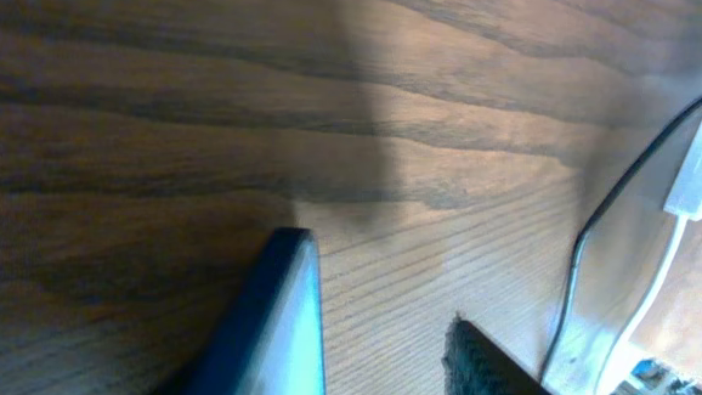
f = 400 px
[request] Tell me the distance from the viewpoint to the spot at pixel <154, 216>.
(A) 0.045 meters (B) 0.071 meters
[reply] (B)
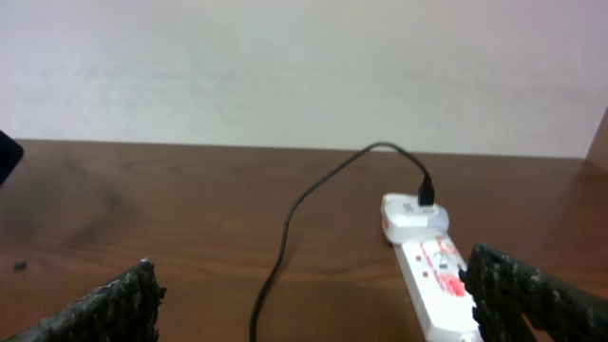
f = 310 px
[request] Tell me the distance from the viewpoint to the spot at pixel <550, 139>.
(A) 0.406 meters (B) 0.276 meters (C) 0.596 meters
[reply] (C)
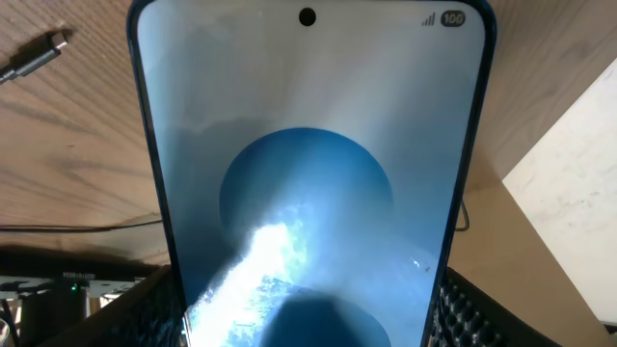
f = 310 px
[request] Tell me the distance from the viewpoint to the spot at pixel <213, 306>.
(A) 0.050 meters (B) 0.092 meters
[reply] (B)
